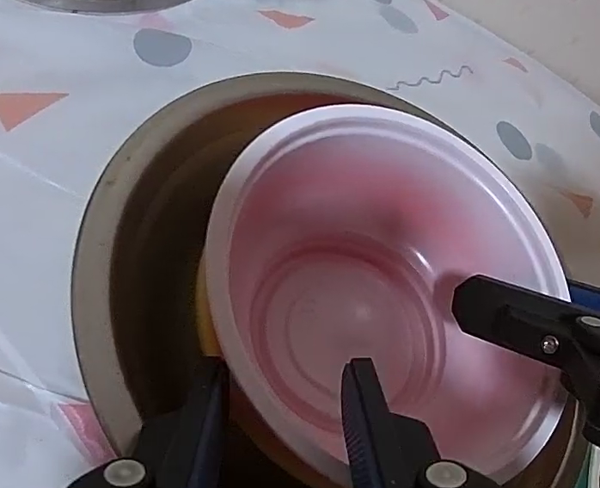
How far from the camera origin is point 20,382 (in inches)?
5.41

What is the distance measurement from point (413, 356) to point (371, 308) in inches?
0.92

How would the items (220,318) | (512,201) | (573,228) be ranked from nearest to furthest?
1. (220,318)
2. (512,201)
3. (573,228)

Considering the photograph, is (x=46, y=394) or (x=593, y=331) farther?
(x=46, y=394)

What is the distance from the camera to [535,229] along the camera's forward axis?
16.4cm

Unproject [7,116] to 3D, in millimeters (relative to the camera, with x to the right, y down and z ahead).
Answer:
(-116, -50, 181)

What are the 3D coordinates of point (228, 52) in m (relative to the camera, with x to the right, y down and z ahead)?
(-0.036, -0.095, 0.249)

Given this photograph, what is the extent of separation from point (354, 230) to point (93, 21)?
0.535ft

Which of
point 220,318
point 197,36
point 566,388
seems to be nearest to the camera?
point 220,318

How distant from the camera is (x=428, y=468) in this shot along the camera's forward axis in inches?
3.11

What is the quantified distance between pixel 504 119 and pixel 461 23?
109 mm

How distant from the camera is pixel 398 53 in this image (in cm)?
31.2

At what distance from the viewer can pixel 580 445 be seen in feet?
0.486

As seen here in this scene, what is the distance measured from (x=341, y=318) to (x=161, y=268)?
0.227 feet

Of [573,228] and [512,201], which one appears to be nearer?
[512,201]

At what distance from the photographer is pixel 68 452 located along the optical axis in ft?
0.437

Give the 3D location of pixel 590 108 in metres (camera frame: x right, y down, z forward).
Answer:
(0.260, -0.119, 0.407)

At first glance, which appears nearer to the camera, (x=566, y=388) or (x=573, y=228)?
(x=566, y=388)

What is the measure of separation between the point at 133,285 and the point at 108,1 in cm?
17.9

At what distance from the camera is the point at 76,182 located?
0.179m

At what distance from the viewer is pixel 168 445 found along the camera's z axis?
0.086m

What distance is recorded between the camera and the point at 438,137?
165 mm

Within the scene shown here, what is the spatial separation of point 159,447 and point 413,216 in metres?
0.125
